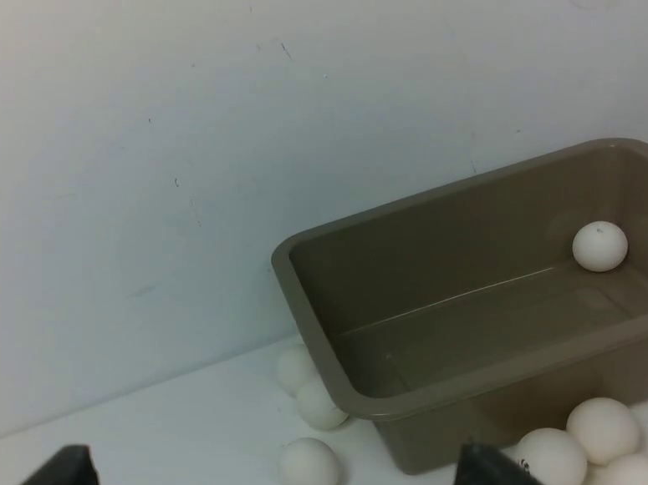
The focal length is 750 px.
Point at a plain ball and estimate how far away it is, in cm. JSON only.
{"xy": [599, 245], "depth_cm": 61.7}
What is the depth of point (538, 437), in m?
0.46
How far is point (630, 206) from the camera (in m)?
0.61
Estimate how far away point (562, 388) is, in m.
0.47
